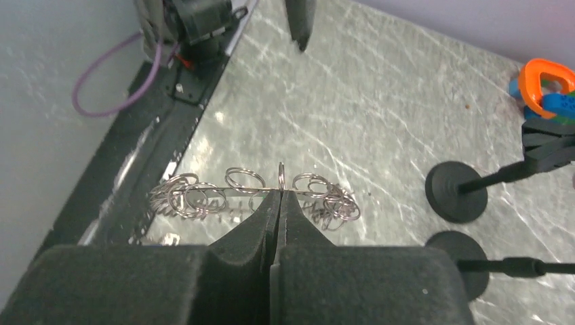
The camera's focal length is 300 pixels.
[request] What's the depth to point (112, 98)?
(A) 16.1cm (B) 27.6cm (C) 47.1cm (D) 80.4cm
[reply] (C) 47.1cm
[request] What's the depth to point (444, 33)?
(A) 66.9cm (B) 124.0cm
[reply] (A) 66.9cm
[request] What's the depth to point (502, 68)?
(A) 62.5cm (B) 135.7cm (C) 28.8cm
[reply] (A) 62.5cm
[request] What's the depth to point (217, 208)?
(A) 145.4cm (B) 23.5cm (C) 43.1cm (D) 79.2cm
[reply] (C) 43.1cm
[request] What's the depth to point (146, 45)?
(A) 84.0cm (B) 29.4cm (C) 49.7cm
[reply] (C) 49.7cm
